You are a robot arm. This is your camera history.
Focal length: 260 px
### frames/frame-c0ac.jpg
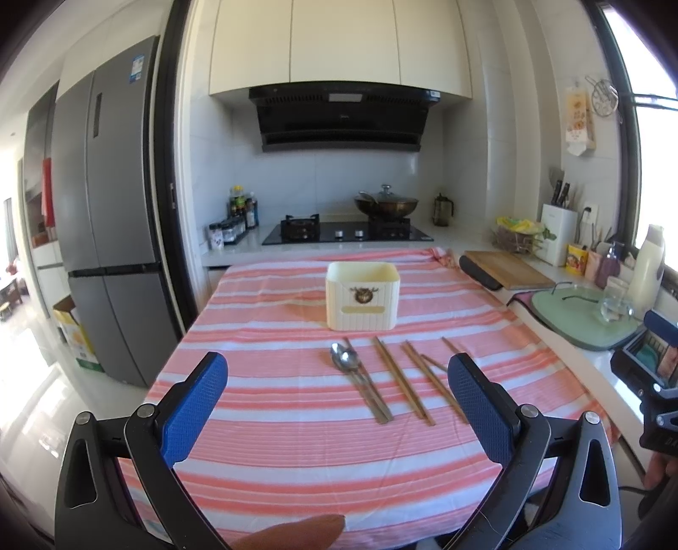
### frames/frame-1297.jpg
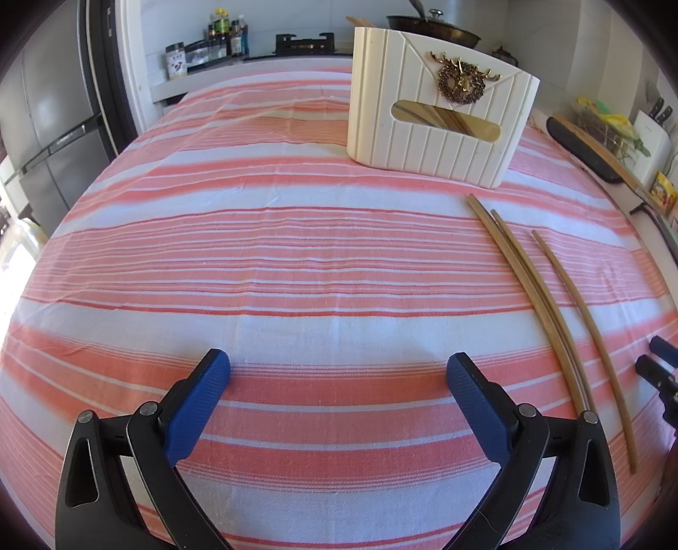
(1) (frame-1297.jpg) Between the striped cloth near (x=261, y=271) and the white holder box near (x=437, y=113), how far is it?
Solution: Straight line: 17.5 centimetres.
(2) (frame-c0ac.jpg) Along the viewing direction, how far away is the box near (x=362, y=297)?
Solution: 55.4 centimetres or so.
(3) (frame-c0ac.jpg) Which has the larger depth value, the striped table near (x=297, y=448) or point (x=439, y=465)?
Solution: The farther one is the striped table near (x=297, y=448).
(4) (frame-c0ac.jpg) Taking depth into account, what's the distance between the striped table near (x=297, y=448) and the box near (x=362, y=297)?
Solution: 33.6 centimetres
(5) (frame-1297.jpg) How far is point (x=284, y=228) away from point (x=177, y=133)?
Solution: Straight line: 28.6 centimetres.
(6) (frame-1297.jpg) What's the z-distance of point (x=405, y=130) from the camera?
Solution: About 18.0 centimetres from the camera.
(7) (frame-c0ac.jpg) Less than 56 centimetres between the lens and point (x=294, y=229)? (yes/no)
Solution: no
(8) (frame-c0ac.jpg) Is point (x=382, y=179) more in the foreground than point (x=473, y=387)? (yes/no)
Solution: no
